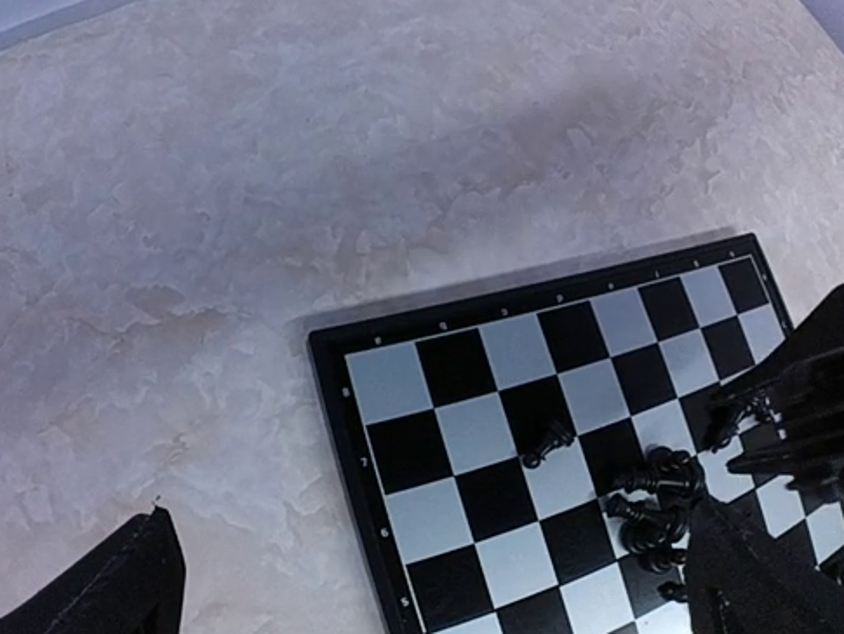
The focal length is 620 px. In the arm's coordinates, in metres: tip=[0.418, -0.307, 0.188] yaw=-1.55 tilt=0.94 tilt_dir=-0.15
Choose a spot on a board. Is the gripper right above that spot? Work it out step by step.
Board: at (500, 563)
Spot straight below the gripper: (337, 540)
Gap right in the picture ≈ 0.069 m
Gap up in the picture ≈ -0.011 m
Picture right, in the arm's axes = (cos(yaw), sin(yaw)) = (cos(-1.55), sin(-1.55)) = (0.021, -1.000)
Picture up, in the arm's axes = (-sin(yaw), cos(yaw)) = (1.000, 0.021)
Move = gap right * picture right + gap up * picture up = 0.069 * (0.021, -1.000) + (-0.011) * (1.000, 0.021) = (-0.010, -0.069) m
New position = tip + move = (0.418, -0.307) + (-0.010, -0.069) = (0.408, -0.376) m
Distance to move = sqrt((-0.010)^2 + (-0.069)^2) = 0.070 m
Lined up (within 0.02 m)? 0.070 >= 0.02, so no
